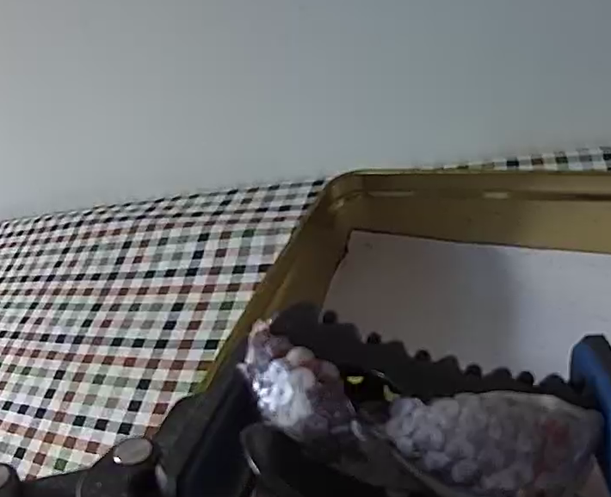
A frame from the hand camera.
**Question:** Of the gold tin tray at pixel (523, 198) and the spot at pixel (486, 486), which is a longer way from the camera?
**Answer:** gold tin tray at pixel (523, 198)

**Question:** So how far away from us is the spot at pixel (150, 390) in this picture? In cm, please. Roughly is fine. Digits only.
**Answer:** 23

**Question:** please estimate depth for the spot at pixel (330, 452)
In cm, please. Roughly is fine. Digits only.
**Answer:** 9

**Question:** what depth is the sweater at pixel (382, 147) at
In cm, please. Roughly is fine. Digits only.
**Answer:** Not found.

